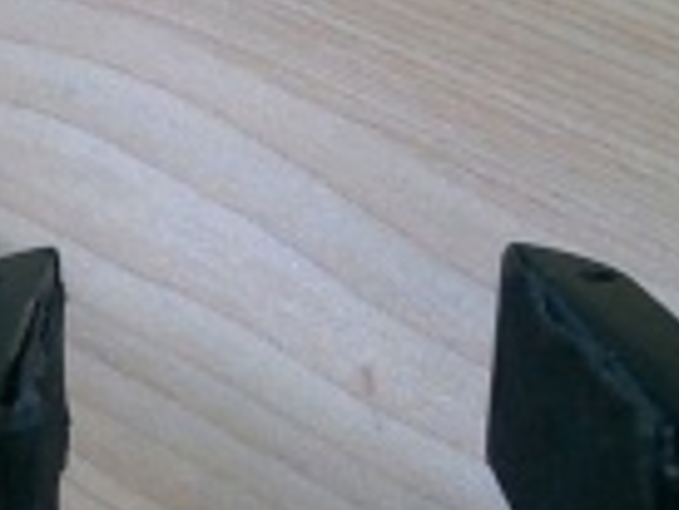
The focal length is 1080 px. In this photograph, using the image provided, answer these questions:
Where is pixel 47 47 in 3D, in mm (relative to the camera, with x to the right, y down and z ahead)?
(-54, -39, 194)

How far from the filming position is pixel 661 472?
2.89 inches

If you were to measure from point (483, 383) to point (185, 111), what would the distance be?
0.069m

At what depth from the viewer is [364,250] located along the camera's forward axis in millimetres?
171

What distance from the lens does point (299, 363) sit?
0.530 ft

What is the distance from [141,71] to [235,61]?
0.017 meters

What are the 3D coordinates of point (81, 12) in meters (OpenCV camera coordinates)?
(-0.049, -0.046, 0.198)

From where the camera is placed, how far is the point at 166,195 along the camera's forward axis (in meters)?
0.177

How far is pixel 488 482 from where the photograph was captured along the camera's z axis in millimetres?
152

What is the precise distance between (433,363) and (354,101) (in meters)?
0.050

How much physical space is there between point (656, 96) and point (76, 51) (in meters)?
0.101

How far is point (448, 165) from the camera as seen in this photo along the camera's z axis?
0.179 meters

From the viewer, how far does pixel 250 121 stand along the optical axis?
0.184 metres

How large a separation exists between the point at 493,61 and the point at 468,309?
0.048m

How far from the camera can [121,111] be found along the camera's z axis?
186 millimetres

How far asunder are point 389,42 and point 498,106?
0.075 ft

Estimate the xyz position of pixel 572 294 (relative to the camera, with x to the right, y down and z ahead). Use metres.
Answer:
(0.019, 0.003, 0.091)

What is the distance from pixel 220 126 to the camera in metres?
0.184
